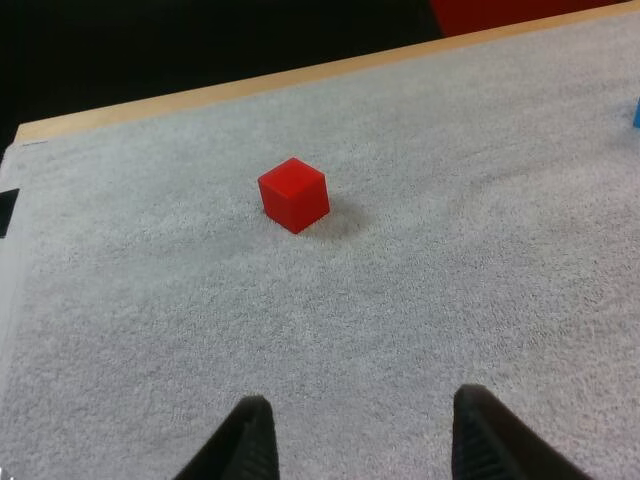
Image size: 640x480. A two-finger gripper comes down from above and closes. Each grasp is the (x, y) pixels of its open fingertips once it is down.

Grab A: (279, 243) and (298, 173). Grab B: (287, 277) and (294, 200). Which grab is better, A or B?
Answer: A

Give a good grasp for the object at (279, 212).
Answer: [[262, 226], [328, 185]]

